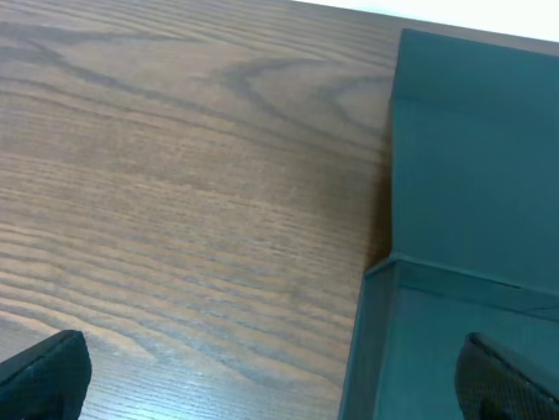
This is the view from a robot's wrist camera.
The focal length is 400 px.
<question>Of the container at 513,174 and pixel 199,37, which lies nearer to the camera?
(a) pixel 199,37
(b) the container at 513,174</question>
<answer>(b) the container at 513,174</answer>
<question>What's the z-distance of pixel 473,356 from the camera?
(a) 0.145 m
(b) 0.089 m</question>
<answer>(b) 0.089 m</answer>
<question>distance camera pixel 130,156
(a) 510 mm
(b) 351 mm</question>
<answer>(b) 351 mm</answer>
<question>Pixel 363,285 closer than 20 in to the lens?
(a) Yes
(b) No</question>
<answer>(a) Yes</answer>
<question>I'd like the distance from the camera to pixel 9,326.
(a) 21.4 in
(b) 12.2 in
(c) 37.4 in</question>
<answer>(b) 12.2 in</answer>
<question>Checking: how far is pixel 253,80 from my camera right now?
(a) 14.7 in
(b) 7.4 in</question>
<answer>(a) 14.7 in</answer>
